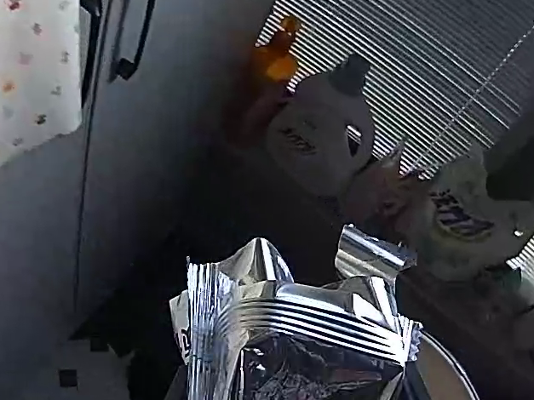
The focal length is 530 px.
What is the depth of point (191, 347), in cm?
10.7
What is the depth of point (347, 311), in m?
0.112
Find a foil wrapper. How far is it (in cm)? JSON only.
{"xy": [292, 370], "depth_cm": 10.7}
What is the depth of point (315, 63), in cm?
83.3
